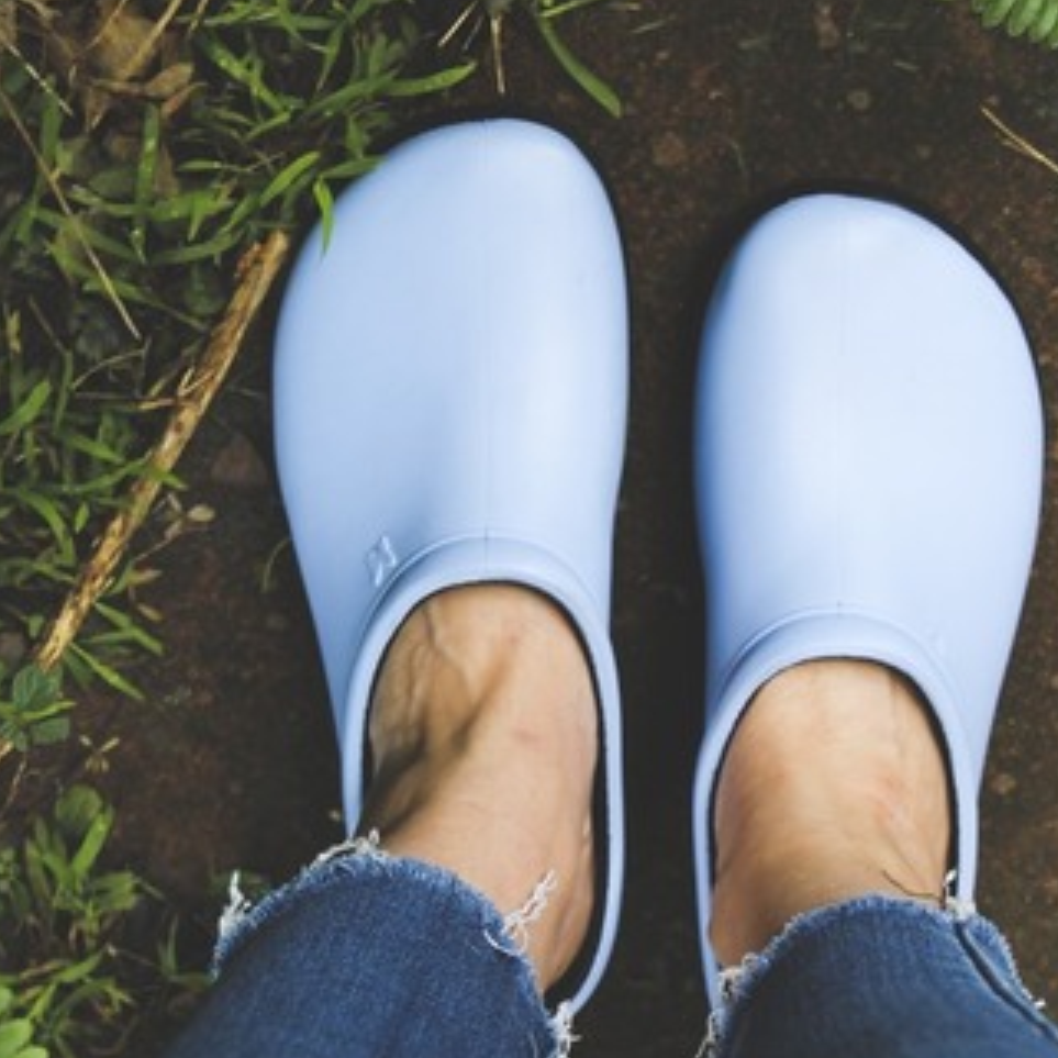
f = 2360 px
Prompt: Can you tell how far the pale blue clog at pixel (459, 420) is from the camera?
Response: 742 mm

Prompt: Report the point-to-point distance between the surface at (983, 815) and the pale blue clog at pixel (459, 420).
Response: 202 mm

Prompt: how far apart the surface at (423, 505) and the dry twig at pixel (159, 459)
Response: 91 mm

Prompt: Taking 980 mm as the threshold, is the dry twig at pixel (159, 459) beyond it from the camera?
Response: No

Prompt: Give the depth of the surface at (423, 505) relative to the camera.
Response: 738 mm

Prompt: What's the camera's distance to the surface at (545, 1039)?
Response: 677 mm

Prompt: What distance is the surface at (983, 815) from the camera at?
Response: 706 mm

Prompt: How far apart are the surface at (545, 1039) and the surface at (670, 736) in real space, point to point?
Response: 100 mm

